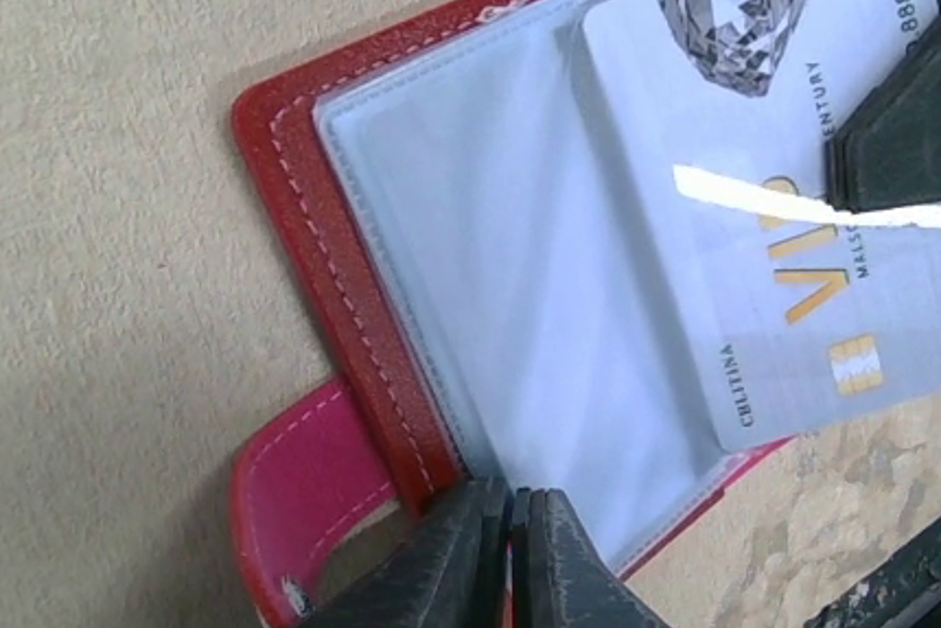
Q: How much further along its pointing direction must the tool tip go to reach the level of the card holder at 430,145, in millimetres?
A: Projected onto the approach axis, the distance from the fingertips to the card holder at 430,145 comes to 28 millimetres.
Q: My fingers vs the card holder at 430,145: how far apart, left to right, in millimetres?
A: Laterally, the card holder at 430,145 lies away from the gripper tips by 10 millimetres left.
